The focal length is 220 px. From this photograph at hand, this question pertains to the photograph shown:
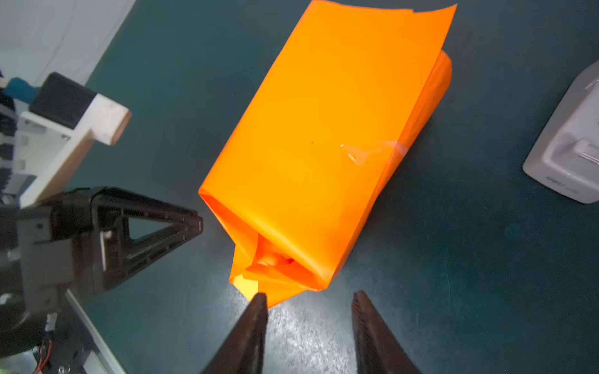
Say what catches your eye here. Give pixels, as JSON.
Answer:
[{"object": "white-grey tape dispenser", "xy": [571, 145]}]

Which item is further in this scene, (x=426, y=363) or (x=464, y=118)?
(x=464, y=118)

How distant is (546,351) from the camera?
0.540ft

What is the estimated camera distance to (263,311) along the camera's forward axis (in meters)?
0.094

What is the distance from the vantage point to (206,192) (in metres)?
0.206

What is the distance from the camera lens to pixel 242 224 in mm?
199

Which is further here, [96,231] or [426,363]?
[426,363]

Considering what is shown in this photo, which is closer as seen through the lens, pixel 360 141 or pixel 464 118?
pixel 360 141

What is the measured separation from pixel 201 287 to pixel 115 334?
14.7cm

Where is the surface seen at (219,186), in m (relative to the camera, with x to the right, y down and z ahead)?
(-0.073, 0.000, 0.199)

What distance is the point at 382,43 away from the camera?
189 mm

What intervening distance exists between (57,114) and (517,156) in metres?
0.386

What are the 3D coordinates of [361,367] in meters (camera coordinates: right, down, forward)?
(0.017, 0.048, 0.061)

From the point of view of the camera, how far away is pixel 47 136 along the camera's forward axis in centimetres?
16.6

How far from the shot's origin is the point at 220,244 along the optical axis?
275 mm

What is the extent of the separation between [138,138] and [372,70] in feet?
1.297

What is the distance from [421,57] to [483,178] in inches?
4.77

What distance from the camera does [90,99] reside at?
0.170 meters
